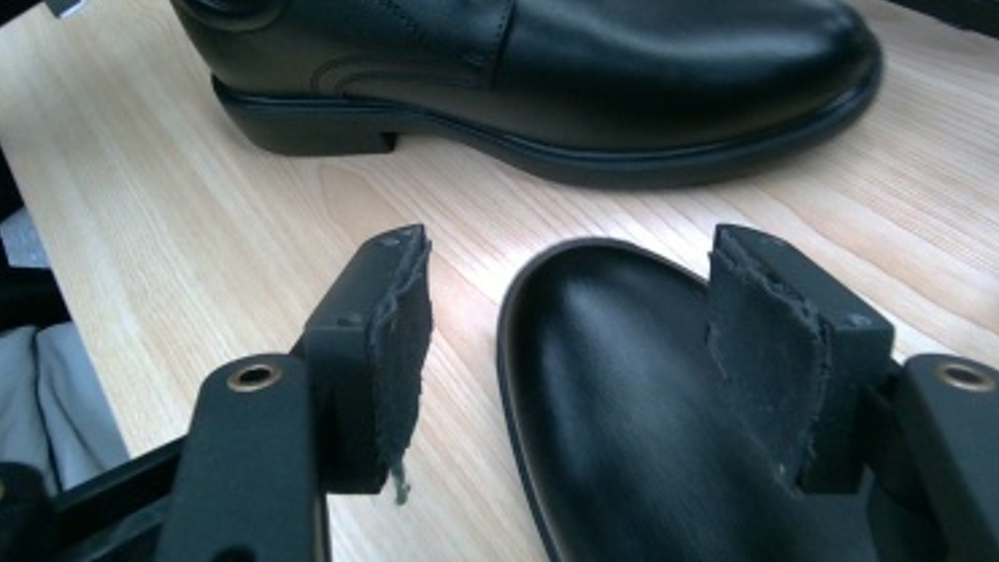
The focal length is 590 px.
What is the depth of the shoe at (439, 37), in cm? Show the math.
Actual span ≈ 26.0 cm
Edge pixels: (177, 10), (875, 83)
Apparent span = sqrt((875 - 177)^2 + (83 - 10)^2) = 702 px
Depth = focal length * actual span / apparent span = 590 * 26.0 / 702 = 21.9 cm
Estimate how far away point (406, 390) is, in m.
0.083
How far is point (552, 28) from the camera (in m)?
0.202
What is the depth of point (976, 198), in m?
0.203
